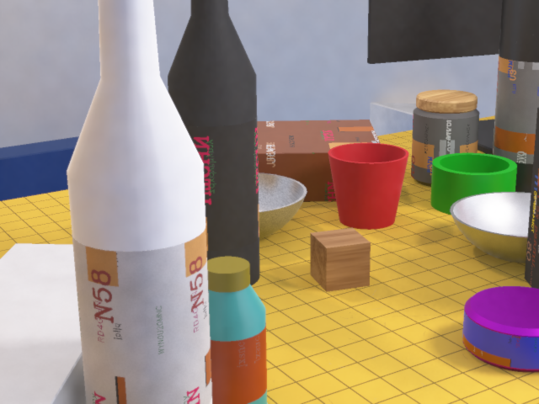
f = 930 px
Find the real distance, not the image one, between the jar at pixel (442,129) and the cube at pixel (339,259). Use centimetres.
32.9
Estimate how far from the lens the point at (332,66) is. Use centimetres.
311.3
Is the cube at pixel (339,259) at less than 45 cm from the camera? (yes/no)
No.
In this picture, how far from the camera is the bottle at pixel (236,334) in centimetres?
58.7
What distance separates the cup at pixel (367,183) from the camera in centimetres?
94.1
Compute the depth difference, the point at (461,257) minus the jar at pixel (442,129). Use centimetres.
-18.7
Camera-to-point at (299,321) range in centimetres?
75.7
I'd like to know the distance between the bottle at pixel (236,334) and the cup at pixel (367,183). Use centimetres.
38.8
